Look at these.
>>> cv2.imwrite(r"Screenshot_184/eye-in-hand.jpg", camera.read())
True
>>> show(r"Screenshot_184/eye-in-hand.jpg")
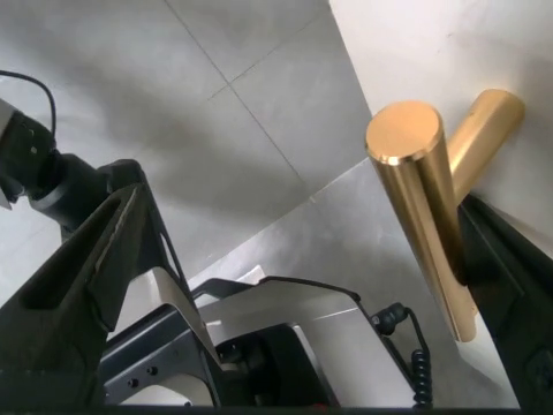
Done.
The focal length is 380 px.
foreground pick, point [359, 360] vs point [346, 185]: point [359, 360]
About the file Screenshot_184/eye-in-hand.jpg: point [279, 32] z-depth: 59.1 centimetres
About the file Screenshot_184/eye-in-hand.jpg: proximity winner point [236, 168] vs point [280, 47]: point [280, 47]
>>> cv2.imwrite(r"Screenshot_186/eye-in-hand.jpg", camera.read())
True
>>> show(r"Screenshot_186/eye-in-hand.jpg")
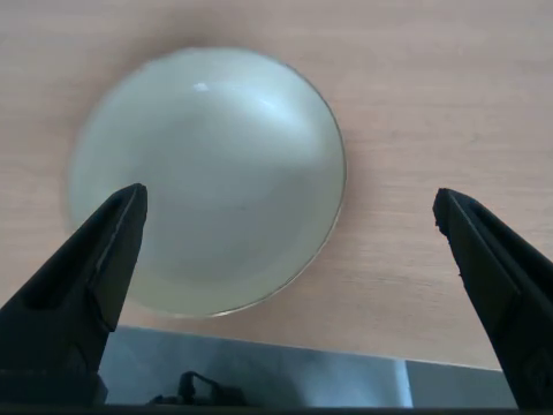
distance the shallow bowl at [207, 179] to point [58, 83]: 13.8 centimetres
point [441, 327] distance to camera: 20.8 centimetres
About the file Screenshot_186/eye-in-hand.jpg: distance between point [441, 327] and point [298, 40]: 20.2 centimetres
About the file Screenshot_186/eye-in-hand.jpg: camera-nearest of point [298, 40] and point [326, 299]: point [326, 299]
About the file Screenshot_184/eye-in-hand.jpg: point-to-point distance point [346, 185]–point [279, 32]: 39.6 centimetres
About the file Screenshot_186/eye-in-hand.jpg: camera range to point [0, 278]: 23.7 centimetres
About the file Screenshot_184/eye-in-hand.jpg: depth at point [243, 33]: 57.7 centimetres
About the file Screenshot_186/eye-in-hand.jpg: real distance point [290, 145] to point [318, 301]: 9.6 centimetres
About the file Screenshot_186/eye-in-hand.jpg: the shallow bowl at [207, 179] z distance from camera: 23.9 centimetres
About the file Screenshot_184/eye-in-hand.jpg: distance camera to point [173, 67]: 58.4 centimetres
